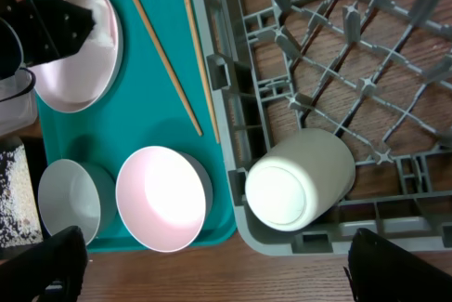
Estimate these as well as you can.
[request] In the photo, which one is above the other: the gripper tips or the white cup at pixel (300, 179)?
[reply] The white cup at pixel (300, 179) appears above the gripper tips in the photo.
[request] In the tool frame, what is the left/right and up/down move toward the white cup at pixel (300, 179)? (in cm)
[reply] The gripper should go 5.6 cm right and 4.2 cm down.
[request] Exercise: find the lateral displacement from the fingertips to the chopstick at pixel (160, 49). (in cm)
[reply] That's 7.3 cm left.
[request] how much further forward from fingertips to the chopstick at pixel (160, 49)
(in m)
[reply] 0.316 m in the pointing direction.
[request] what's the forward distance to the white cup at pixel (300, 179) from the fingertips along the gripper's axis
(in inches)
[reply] 4.0 in along the approach axis.
